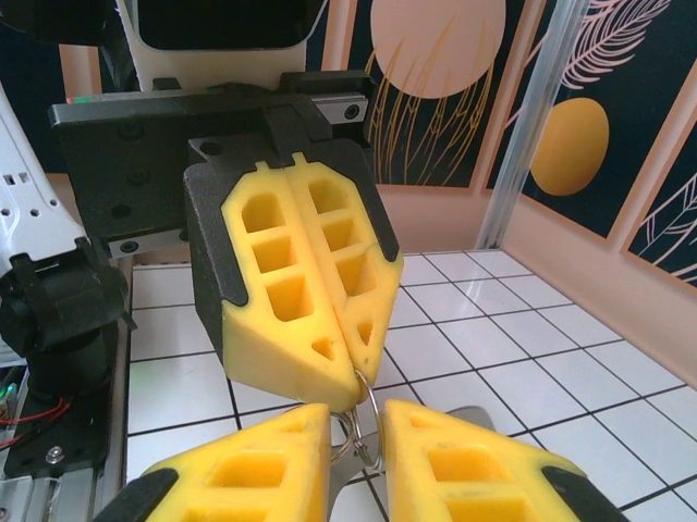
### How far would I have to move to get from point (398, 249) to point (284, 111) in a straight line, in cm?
My estimate is 5.1 cm.

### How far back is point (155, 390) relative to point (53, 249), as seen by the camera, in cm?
Close to 9.1 cm.

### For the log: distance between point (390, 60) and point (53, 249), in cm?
They're about 57.2 cm apart.

